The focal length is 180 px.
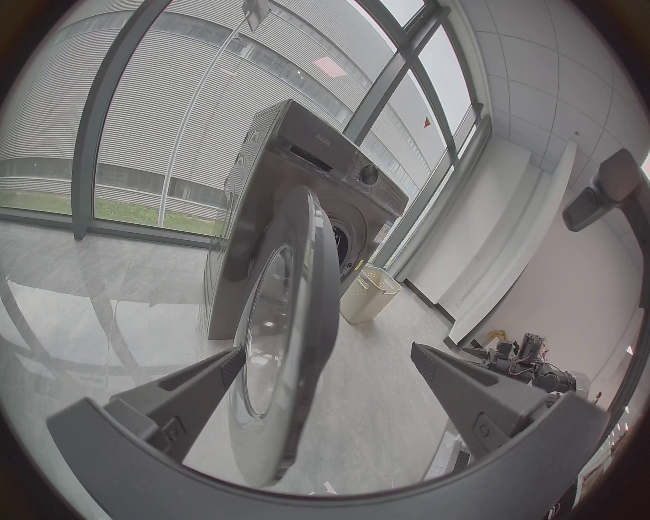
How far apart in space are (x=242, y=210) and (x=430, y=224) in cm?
247.9

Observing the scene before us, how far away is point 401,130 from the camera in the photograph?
1263 mm

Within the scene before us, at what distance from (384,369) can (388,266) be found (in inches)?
70.99

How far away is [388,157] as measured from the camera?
1.39 metres

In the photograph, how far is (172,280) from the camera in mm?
696

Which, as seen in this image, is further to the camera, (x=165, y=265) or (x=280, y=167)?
(x=165, y=265)

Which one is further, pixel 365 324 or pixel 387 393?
pixel 365 324

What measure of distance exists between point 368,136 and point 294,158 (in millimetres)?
1139

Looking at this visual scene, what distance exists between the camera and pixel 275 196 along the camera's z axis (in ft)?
1.28

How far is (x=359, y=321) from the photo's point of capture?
120.6 centimetres

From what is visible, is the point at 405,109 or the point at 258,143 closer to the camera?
the point at 258,143

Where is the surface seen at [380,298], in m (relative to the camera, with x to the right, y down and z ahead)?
(0.372, 0.261, 1.127)

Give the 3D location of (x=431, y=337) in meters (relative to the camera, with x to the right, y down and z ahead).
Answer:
(1.136, 0.833, 1.602)

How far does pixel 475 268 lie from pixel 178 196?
334.0cm

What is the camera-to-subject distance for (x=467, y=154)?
69.34 inches

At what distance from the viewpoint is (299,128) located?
31.1cm

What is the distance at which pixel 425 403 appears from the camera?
81.4cm

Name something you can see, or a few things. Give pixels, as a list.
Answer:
- door (305, 325)
